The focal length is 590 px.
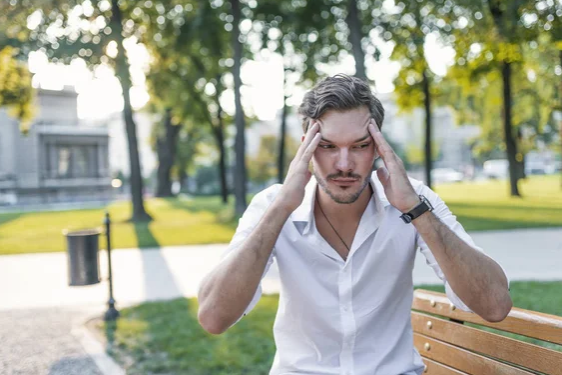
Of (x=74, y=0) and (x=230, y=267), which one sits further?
(x=74, y=0)

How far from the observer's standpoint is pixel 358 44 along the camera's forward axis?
63.0 ft

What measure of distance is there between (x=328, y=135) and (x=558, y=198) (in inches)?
1120

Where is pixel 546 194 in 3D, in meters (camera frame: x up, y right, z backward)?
(-0.37, 14.25, -31.57)

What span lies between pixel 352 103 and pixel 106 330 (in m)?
5.43

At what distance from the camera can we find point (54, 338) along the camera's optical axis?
672cm

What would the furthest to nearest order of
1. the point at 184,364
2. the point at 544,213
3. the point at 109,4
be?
1. the point at 109,4
2. the point at 544,213
3. the point at 184,364

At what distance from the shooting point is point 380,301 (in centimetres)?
252

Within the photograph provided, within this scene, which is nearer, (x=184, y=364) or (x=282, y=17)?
(x=184, y=364)

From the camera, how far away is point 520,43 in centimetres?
2395

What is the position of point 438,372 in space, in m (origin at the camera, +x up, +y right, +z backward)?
(-0.95, 0.81, -3.04)

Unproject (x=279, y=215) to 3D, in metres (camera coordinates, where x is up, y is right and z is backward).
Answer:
(-0.11, -0.01, -2.40)

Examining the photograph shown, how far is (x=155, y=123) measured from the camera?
50.3 meters

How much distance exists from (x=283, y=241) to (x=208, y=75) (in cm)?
2861

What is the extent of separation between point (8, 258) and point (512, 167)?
23277mm

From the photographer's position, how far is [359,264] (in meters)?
2.52

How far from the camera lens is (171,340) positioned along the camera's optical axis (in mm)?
6258

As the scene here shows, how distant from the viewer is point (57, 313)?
7996mm

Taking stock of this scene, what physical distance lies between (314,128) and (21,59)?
22.8m

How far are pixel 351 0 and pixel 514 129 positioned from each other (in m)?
28.2

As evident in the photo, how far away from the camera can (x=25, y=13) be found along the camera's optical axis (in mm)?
21636

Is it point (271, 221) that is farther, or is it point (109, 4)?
point (109, 4)

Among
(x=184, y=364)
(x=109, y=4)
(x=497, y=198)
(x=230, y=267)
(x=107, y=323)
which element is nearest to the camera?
(x=230, y=267)
